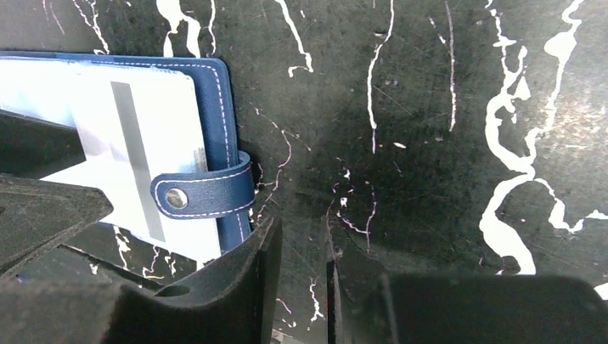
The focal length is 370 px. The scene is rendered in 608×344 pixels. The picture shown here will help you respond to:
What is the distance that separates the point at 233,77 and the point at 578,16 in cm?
11.9

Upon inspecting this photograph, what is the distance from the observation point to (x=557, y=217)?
124mm

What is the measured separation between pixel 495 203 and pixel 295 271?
0.102 m

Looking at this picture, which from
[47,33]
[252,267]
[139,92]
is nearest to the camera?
[252,267]

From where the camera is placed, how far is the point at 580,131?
11.1cm

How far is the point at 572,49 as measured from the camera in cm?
10.3

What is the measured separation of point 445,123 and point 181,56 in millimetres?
112

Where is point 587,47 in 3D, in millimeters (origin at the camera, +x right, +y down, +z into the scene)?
(81, -35, 101)

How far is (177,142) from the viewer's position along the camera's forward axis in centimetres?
16.6

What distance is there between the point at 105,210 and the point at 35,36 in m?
0.107

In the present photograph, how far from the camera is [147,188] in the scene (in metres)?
0.189

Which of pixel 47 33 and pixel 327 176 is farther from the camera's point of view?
pixel 47 33

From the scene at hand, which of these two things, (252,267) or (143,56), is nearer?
(252,267)

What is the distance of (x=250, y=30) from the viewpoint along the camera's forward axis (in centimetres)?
14.2

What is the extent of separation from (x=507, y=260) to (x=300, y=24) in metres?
0.119

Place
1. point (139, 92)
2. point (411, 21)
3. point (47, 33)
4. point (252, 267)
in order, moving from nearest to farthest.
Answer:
point (252, 267), point (411, 21), point (139, 92), point (47, 33)

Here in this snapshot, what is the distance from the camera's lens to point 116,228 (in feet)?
0.786

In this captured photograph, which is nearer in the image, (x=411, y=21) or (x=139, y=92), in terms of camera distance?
(x=411, y=21)

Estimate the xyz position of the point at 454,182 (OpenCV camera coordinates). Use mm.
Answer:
(56, 4, 134)

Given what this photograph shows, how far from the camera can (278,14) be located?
0.135m

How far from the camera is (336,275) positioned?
8.5 centimetres

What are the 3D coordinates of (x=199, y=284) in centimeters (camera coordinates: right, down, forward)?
(-2.3, 2.4, 8.0)
